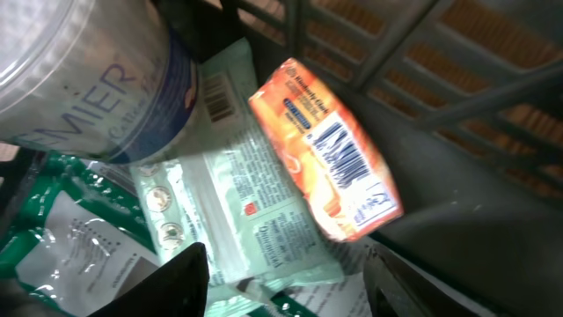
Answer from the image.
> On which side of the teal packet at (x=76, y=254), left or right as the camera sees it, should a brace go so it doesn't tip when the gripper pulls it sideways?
right
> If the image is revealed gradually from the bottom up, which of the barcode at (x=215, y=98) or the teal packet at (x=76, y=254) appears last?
the barcode
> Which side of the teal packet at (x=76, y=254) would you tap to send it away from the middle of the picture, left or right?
right
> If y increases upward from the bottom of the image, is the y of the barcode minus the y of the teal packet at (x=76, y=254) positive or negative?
positive
